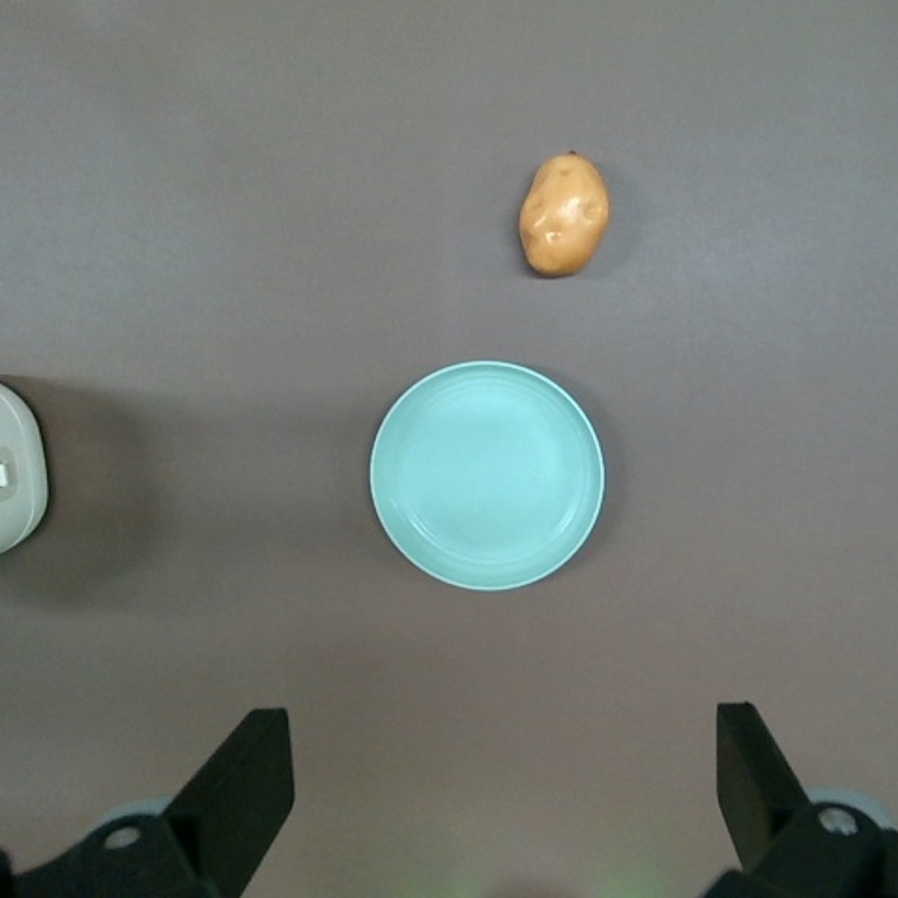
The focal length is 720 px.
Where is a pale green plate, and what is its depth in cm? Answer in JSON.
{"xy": [487, 477], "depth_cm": 62.2}
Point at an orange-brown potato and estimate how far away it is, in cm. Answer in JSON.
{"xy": [565, 214], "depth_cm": 54.2}
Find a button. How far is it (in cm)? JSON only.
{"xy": [0, 479], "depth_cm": 57.0}
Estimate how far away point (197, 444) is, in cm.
62.9
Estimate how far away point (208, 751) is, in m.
0.677
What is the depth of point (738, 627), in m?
0.654
